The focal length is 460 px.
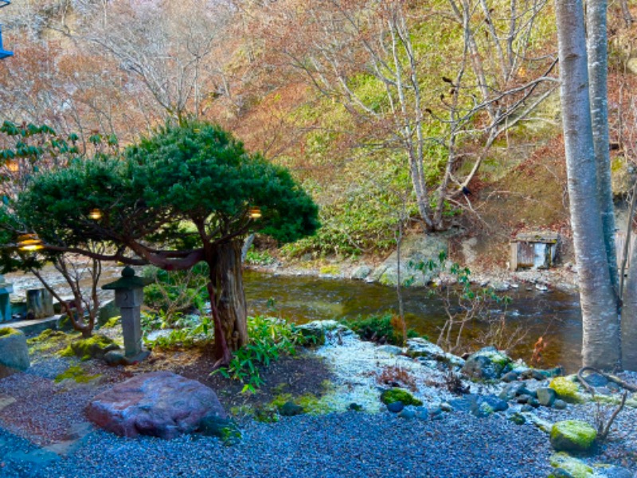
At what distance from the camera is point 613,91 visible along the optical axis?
33.2 feet

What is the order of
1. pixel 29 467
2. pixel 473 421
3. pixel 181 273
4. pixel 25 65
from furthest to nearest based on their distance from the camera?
1. pixel 25 65
2. pixel 181 273
3. pixel 473 421
4. pixel 29 467

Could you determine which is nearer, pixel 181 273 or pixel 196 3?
pixel 181 273

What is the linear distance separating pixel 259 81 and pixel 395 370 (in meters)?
11.8

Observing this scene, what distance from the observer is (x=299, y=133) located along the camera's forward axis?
12.3 meters

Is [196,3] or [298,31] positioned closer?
[298,31]

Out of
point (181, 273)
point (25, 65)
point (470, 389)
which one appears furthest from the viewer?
point (25, 65)

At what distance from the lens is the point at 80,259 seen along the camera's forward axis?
14.8 metres

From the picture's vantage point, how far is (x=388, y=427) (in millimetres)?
3551

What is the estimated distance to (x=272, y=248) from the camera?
15039 millimetres

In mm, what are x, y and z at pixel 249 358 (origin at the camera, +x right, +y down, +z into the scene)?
(-681, 1185, 4500)

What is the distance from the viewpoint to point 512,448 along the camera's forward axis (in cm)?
315

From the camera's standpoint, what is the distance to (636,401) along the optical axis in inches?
149

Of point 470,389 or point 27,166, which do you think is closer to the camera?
point 470,389

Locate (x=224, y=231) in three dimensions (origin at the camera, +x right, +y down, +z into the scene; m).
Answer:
(-0.91, -0.07, 4.42)

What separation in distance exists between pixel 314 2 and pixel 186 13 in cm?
465

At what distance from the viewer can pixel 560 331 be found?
7.41 m

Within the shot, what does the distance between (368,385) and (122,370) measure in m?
2.55

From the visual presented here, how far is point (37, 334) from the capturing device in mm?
6961

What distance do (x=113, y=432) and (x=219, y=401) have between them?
837 millimetres

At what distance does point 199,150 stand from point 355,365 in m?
2.79

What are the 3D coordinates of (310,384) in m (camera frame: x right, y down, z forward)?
(-0.07, 1.40, 4.37)

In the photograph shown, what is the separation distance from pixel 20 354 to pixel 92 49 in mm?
10851
